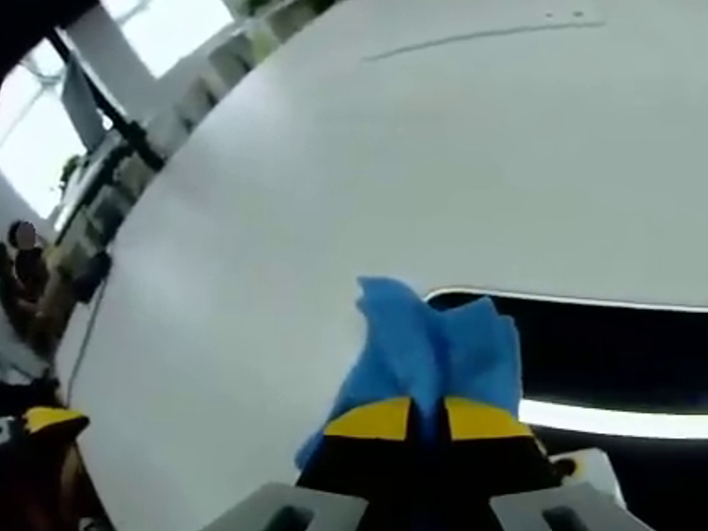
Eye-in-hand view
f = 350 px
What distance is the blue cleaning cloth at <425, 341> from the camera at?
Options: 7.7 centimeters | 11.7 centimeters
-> 11.7 centimeters
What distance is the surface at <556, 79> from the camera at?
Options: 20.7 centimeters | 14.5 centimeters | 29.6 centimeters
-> 20.7 centimeters
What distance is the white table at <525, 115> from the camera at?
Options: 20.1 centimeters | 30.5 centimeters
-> 20.1 centimeters
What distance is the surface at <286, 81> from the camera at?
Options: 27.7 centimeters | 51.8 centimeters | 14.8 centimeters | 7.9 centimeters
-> 51.8 centimeters
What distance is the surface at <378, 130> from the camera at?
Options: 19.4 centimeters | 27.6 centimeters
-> 27.6 centimeters
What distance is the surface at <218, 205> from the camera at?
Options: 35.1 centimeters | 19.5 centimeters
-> 35.1 centimeters
